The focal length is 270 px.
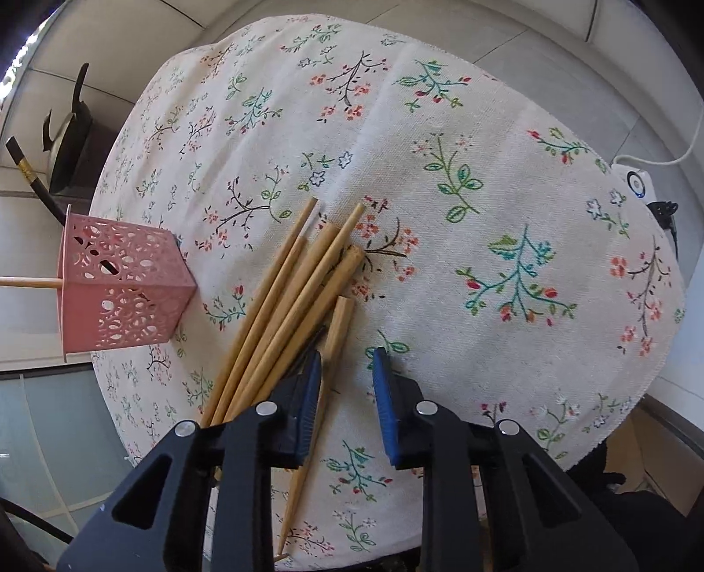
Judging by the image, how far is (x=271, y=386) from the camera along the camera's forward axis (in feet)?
0.466

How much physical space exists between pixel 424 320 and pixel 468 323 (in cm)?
2.0

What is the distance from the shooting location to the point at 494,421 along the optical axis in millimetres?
100

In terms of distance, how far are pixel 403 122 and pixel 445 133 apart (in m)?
0.022

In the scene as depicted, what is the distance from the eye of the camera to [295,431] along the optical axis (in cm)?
7.0

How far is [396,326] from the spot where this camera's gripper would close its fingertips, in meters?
0.030

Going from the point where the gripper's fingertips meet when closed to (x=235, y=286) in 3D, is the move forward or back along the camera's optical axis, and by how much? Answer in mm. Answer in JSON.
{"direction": "forward", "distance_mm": 27}

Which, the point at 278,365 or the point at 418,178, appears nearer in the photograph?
the point at 418,178

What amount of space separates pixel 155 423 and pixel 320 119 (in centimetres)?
32.2

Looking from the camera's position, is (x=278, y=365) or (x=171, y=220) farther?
(x=171, y=220)

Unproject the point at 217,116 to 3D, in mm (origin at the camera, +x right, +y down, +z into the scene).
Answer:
(-110, -146, 173)

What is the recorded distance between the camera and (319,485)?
135 millimetres

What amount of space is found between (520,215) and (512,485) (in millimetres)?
103

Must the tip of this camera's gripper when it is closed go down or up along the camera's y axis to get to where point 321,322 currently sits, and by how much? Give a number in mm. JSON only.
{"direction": "up", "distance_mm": 21}

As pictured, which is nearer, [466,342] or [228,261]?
[466,342]

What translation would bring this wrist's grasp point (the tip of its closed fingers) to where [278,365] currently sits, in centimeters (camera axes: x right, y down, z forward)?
(-3.8, 0.4, 0.9)

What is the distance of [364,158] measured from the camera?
125 millimetres

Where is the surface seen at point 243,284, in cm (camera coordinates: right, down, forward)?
(-6.2, -0.4, 15.4)

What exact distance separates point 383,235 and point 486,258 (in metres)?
0.048

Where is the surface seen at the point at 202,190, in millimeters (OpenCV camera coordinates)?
(-110, -76, 174)

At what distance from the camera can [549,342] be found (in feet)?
0.302

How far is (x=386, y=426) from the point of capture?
0.242 feet

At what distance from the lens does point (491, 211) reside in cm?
10.3

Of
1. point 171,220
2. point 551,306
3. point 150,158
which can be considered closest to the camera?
point 551,306

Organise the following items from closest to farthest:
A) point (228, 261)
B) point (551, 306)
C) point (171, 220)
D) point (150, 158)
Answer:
point (551, 306), point (228, 261), point (171, 220), point (150, 158)

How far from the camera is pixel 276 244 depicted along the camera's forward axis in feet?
0.474

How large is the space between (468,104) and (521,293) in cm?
9.6
